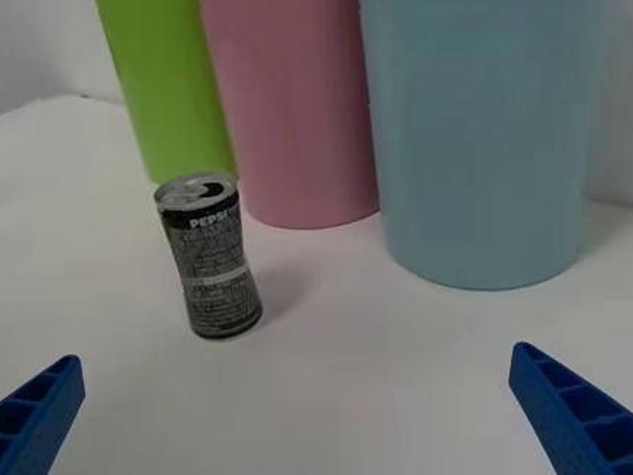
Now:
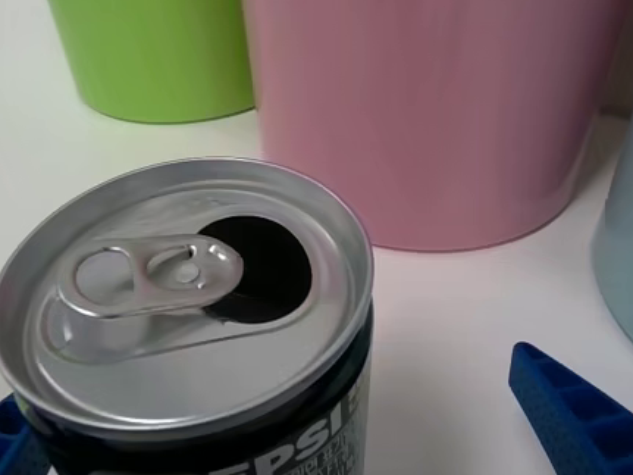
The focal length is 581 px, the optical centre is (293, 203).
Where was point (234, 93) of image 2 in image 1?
[223, 169]
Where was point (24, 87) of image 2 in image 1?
[111, 174]
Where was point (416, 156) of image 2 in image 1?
[289, 183]
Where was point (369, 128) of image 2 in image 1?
[268, 173]
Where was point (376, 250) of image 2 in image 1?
[282, 231]
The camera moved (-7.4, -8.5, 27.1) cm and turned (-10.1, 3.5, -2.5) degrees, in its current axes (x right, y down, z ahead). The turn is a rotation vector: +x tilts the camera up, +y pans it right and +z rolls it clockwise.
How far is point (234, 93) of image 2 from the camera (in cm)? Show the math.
Match in image 1: (223, 169)
Lens distortion: small
Without the rotation = (223, 169) rotated by (10.1, -3.5, 2.5) degrees = (188, 59)
Parallax in x = 188 - 234 = -46 px
Pixels from centre = 188 - 293 = -105 px
Depth = (focal length * move right - pixels from centre * move ahead) / parallax = (581 * (-7.4) - (-105) * 27.1) / (-46) = (-4299.4 - (-2845.5)) / (-46) = -1453.9 / (-46) = 31.6 cm
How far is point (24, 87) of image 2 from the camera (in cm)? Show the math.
Match in image 1: (111, 174)
Lens distortion: small
Without the rotation = (111, 174) rotated by (10.1, -3.5, 2.5) degrees = (70, 58)
Parallax in x = 70 - 24 = 46 px
Pixels from centre = 70 - 293 = -223 px
Depth = (focal length * move right - pixels from centre * move ahead) / parallax = (581 * (-7.4) - (-223) * 27.1) / 46 = (-4299.4 - (-6043.3)) / 46 = 1743.9 / 46 = 37.9 cm
